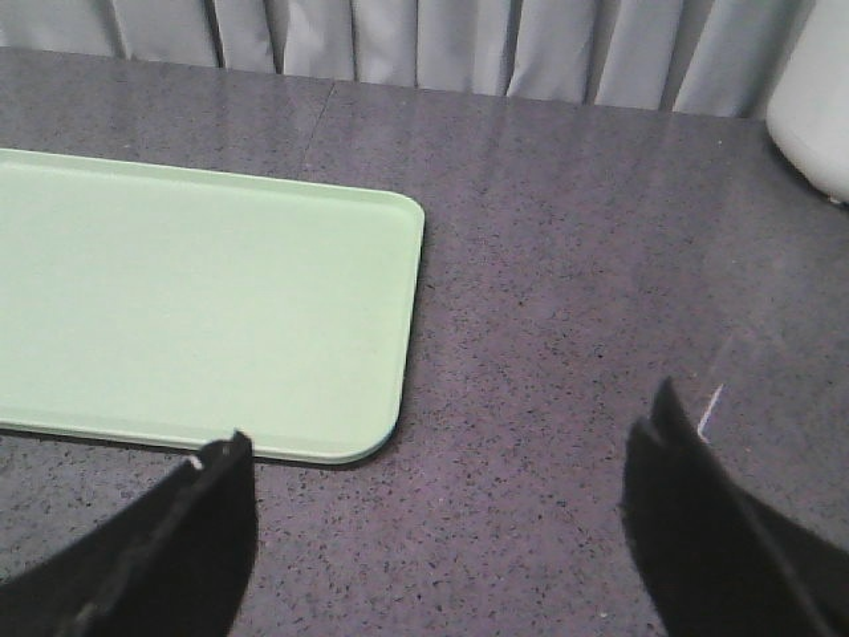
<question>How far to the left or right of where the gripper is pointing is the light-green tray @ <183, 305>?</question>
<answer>0.158m to the left.</answer>
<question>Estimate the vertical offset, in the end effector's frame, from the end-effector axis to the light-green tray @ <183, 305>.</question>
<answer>0.079m down.</answer>
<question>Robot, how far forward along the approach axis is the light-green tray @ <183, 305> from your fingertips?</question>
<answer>0.296m.</answer>
